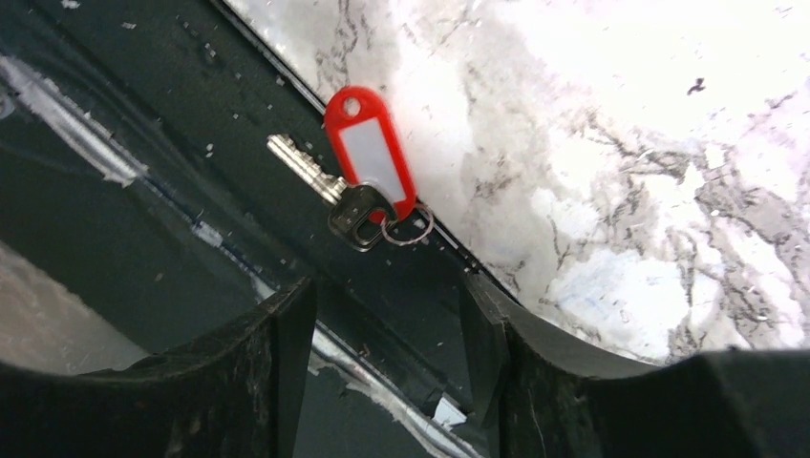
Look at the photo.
1. If you had to point to where the black strip at (143,95) is, would you point left or right of centre?
left
2. Panning which way, right or left, would be a mistake if you want the black strip at (143,95) centred in the shot?
right
